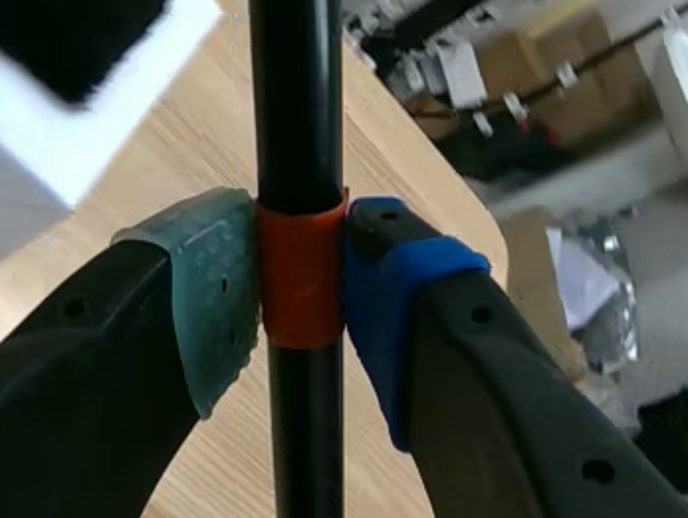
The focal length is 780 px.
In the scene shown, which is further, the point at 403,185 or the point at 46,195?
the point at 403,185

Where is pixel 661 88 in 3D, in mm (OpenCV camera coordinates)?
(833, -447, 1975)

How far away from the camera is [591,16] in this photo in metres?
2.291

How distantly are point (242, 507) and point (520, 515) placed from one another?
33.1cm

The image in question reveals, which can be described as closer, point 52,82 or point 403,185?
point 52,82

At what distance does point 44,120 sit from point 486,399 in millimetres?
230

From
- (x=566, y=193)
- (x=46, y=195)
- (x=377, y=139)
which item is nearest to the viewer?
(x=46, y=195)

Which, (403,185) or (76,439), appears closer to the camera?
(76,439)

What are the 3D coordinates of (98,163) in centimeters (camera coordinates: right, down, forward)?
(-8.7, -3.4, 27.5)

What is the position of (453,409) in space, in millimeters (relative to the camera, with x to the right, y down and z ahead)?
(12, 16, 83)

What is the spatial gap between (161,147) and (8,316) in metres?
0.134

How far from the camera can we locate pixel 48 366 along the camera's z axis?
0.075 m

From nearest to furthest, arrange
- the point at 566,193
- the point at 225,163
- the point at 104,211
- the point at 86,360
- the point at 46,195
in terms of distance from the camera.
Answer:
the point at 86,360 < the point at 46,195 < the point at 104,211 < the point at 225,163 < the point at 566,193

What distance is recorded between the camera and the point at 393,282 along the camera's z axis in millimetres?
95

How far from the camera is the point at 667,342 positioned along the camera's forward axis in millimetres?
2293

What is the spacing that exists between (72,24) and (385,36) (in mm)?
1764

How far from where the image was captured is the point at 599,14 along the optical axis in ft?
7.545

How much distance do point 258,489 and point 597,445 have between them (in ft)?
1.120

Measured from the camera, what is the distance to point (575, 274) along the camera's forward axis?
6.739 ft

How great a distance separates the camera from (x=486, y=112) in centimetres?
212.3

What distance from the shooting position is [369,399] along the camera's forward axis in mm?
479

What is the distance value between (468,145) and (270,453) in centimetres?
186.0

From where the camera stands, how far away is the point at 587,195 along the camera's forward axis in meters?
2.338
